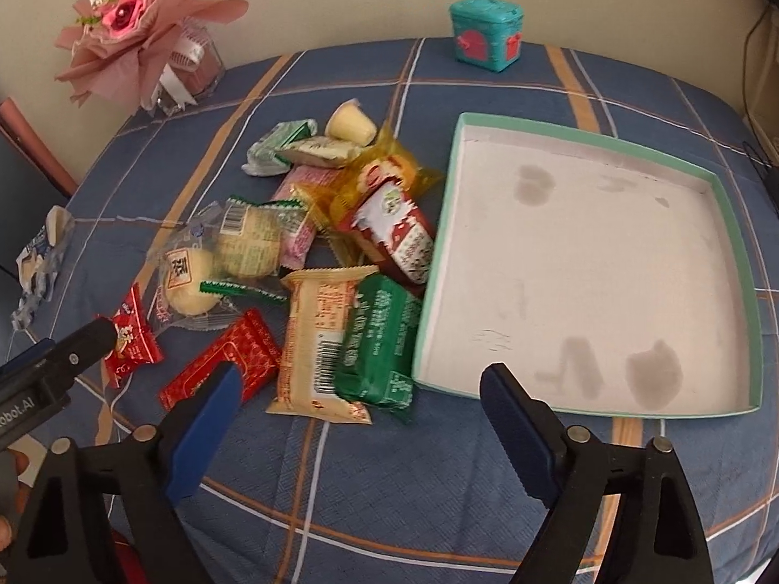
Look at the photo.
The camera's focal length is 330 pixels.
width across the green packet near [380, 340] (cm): 4.2
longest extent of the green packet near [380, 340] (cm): 7.2
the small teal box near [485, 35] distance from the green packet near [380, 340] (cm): 36.8
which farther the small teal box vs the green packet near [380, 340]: small teal box
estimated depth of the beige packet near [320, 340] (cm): 19.3
